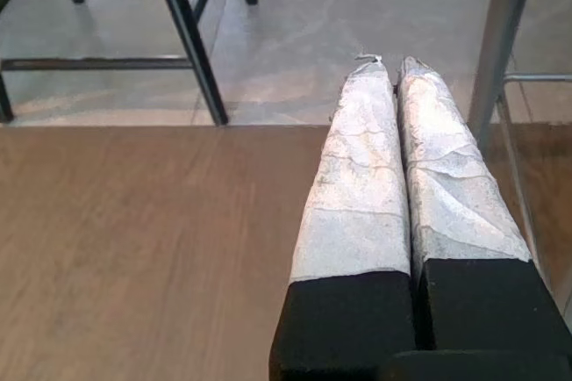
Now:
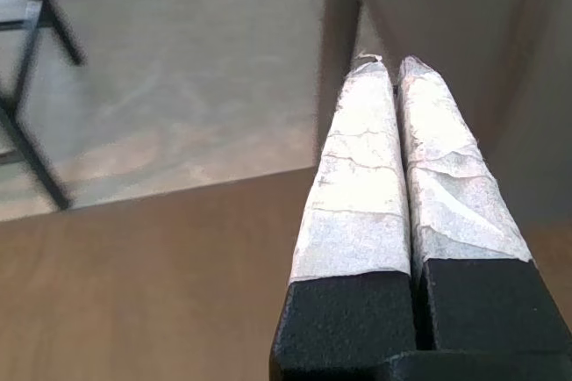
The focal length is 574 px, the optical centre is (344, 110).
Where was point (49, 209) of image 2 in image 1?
[209, 122]
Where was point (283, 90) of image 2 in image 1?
[443, 49]
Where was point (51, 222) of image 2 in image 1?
[209, 134]
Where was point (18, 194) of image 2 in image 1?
[186, 105]
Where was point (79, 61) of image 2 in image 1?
[253, 1]
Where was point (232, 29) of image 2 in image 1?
out of view
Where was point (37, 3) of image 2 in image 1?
out of view
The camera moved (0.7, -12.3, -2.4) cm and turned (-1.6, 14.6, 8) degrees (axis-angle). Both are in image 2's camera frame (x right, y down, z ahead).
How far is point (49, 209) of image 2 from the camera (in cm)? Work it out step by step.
Match in image 1: (209, 122)
Lens distortion: small
Without the rotation = (209, 122) rotated by (1.6, -14.6, -8) degrees = (44, 138)
Shift in y = 138 - 209 = -71 px
Pixels from centre = 138 - 110 = 28 px
Depth = (focal length × move down - pixels from centre × move ahead) / shift = (574 × (-12.3) - 28 × (-2.4)) / (-71) = (-7060.2 - (-67.2)) / (-71) = -6993 / (-71) = 98.5 cm
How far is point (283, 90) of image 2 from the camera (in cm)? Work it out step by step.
Match in image 1: (443, 49)
Lens distortion: small
Without the rotation = (443, 49) rotated by (1.6, -14.6, -8) degrees = (286, 30)
Shift in y = 30 - 90 = -60 px
Pixels from centre = 30 - 110 = -80 px
Depth = (focal length × move down - pixels from centre × move ahead) / shift = (574 × (-12.3) - (-80) × (-2.4)) / (-60) = (-7060.2 - 192) / (-60) = -7252.2 / (-60) = 120.9 cm
